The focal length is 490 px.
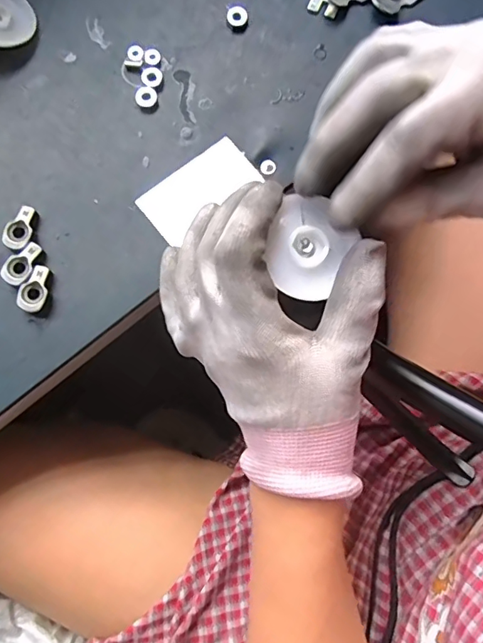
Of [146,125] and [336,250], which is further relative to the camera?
[146,125]

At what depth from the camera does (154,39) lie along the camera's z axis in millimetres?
336

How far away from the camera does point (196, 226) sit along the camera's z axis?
25.7 cm

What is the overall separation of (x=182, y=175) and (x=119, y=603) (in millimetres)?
292

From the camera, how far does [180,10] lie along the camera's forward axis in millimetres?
344

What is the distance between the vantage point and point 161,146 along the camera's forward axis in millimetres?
323

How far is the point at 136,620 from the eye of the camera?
13.17 inches

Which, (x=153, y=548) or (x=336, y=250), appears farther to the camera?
(x=153, y=548)

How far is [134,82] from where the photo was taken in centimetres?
32.7

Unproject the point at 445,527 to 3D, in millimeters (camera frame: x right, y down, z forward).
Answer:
(130, 132, 321)

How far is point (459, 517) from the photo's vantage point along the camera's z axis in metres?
0.318

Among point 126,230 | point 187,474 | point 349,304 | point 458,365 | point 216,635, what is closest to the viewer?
point 349,304

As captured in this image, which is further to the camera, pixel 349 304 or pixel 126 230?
pixel 126 230

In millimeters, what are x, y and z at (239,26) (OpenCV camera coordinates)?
(-1, -206, 340)

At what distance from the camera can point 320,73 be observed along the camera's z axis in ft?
1.107

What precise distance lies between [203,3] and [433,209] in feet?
0.810

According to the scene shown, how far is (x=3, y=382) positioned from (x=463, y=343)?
39.0 centimetres

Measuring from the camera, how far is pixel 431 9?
1.154 feet

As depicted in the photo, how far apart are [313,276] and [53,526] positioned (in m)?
0.251

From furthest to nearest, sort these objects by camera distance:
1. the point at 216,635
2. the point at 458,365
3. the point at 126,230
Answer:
the point at 458,365 > the point at 216,635 > the point at 126,230

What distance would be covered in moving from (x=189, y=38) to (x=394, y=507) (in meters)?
0.351

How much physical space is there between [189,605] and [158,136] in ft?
1.057

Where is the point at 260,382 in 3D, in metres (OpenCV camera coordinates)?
(0.008, 0.028, 0.223)
